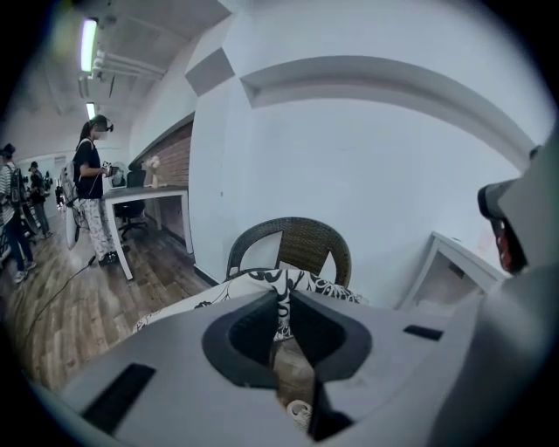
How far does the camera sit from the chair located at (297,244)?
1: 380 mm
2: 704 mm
2: 704 mm
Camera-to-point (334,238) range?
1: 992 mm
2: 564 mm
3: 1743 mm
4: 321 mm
2: 564 mm
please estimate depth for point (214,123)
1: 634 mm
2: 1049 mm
1: 634 mm
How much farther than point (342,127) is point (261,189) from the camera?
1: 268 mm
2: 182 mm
1: 268 mm
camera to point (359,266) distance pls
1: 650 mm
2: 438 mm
1: 650 mm
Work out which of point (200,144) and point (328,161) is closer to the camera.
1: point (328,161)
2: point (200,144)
1: point (328,161)
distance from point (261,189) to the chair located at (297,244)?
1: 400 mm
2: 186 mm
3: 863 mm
1: 400 mm
